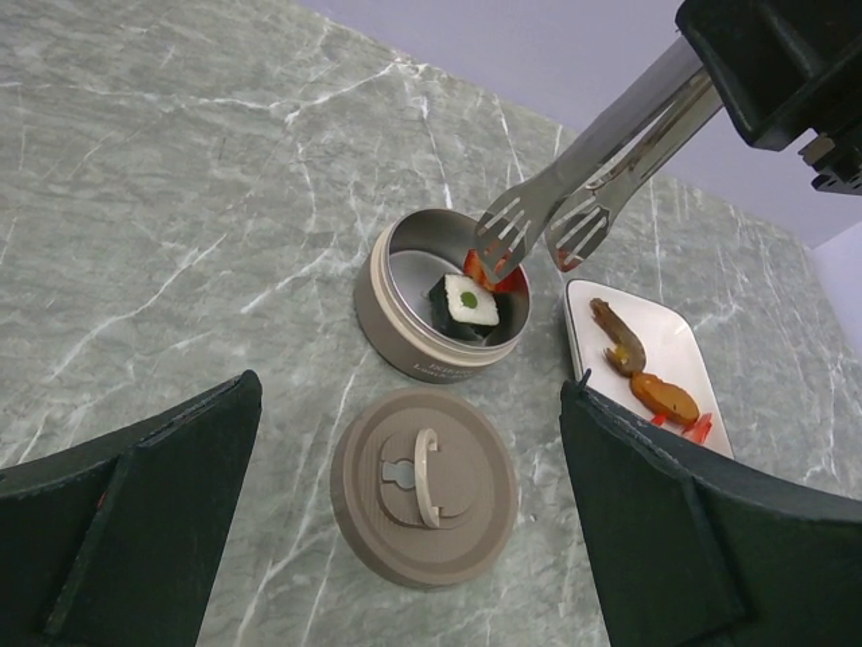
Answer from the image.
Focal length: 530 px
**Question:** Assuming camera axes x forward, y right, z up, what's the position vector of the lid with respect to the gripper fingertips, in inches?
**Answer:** 5.3, 0.1, -2.8

